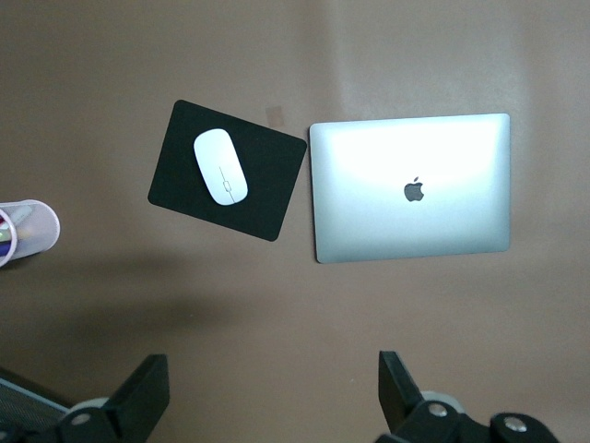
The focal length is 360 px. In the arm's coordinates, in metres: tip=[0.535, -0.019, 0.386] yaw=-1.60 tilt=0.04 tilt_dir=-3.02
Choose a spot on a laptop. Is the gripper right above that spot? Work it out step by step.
Laptop: at (407, 188)
Going straight down, the gripper lands at: (289, 233)
Error right in the image ≈ 0.178 m
Error up in the image ≈ 0.066 m
Image right, in the arm's axes = (cos(yaw), sin(yaw)) = (cos(-1.60), sin(-1.60)) = (-0.029, -1.000)
Image up, in the arm's axes = (-sin(yaw), cos(yaw)) = (1.000, -0.029)
Move = error right · image right + error up · image up = 0.178 · (-0.029, -1.000) + 0.066 · (1.000, -0.029) = (0.061, -0.180) m
Target = tip + move = (0.535, -0.019) + (0.061, -0.180) = (0.596, -0.199) m
Length of the move = √(0.061² + (-0.180)²) = 0.190 m
Lined up (within 0.02 m)? 0.190 ≥ 0.02, so no
